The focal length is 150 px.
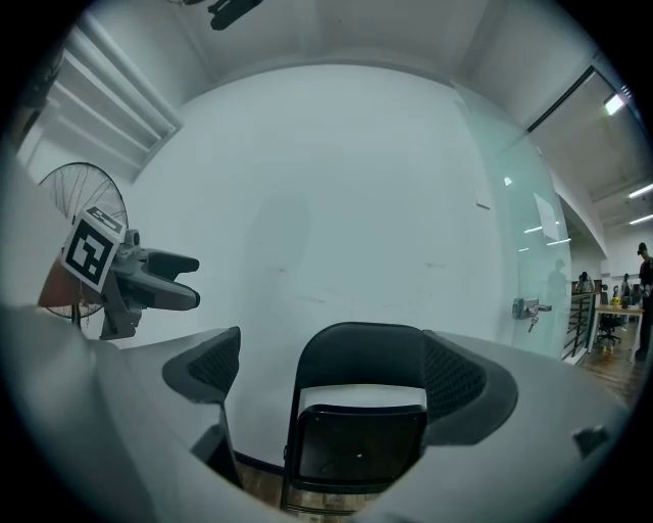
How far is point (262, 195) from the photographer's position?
0.528 metres

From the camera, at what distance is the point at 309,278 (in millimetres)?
479

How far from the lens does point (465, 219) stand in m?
0.477

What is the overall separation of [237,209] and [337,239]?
398 mm

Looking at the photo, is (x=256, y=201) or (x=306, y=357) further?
(x=256, y=201)

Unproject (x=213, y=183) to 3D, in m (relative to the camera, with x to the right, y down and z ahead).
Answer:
(-0.508, -0.331, 0.555)

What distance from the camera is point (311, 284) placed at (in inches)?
18.76

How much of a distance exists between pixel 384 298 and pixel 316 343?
0.245 m

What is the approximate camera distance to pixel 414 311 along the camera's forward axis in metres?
0.448

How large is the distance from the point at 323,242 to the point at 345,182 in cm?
23.4

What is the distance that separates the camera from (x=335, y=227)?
0.497 meters

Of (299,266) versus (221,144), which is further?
(221,144)

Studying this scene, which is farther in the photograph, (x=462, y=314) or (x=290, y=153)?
(x=290, y=153)

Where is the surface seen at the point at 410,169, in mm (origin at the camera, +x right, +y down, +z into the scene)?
(323, -347, 513)

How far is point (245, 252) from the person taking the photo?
0.503 meters

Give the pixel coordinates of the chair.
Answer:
[360, 430]

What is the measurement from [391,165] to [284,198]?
42.4 cm

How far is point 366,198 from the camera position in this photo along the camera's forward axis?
0.505 metres
